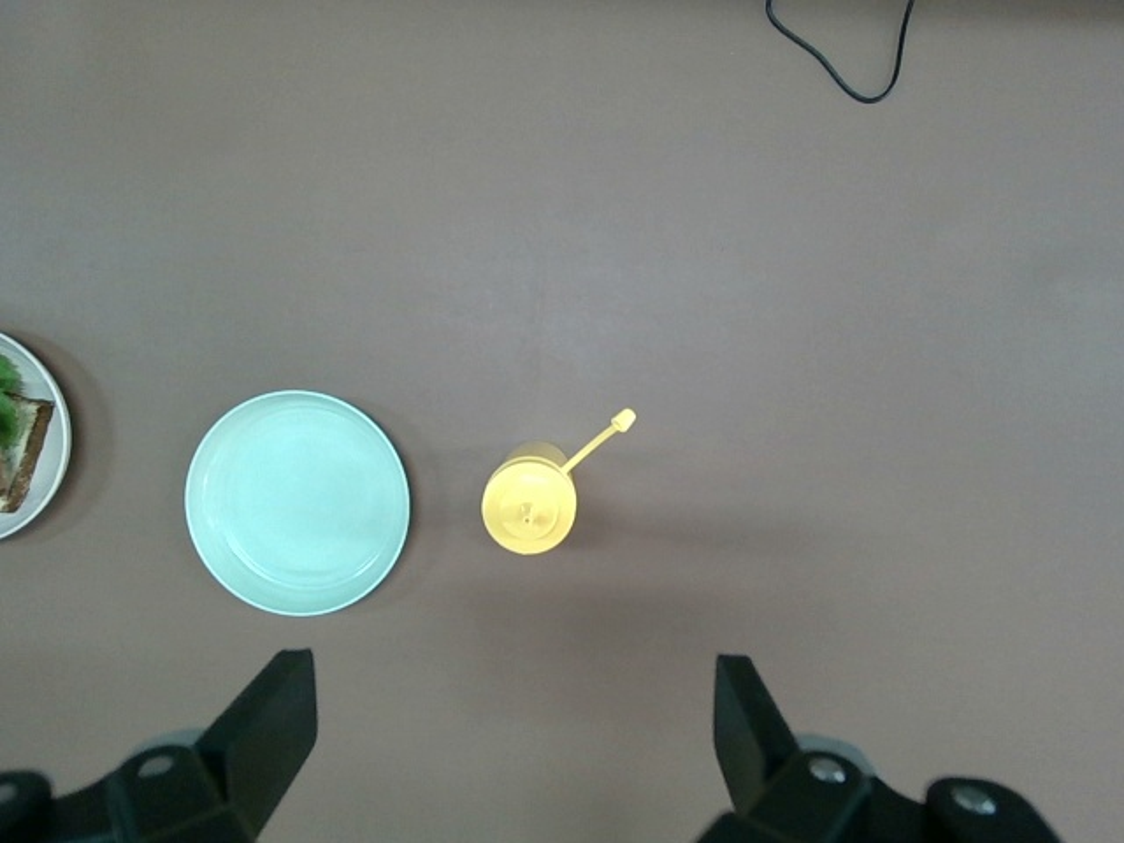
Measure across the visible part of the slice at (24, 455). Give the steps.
True size ≈ 10.1 cm
Edges: (18, 508), (31, 398)
Size in pixels = √((31 - 18)² + (508 - 398)²) = 111 px
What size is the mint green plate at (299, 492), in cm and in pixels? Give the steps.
True size ≈ 19.7 cm
Edges: (296, 392), (296, 615)
Size in pixels = 615 - 392 = 223 px
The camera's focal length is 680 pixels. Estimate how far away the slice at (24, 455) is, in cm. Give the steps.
Depth = focal length × true size / size in pixels = 680 × 10.1 / 111 = 61.9 cm
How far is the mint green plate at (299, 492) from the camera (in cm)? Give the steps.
Depth = focal length × true size / size in pixels = 680 × 19.7 / 223 = 60.1 cm
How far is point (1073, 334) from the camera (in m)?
0.59
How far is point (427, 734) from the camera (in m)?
0.62
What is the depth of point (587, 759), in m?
0.62
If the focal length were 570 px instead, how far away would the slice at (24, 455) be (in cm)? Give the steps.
Depth = focal length × true size / size in pixels = 570 × 10.1 / 111 = 51.9 cm
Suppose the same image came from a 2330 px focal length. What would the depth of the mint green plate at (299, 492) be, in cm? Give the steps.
Depth = focal length × true size / size in pixels = 2330 × 19.7 / 223 = 205.8 cm
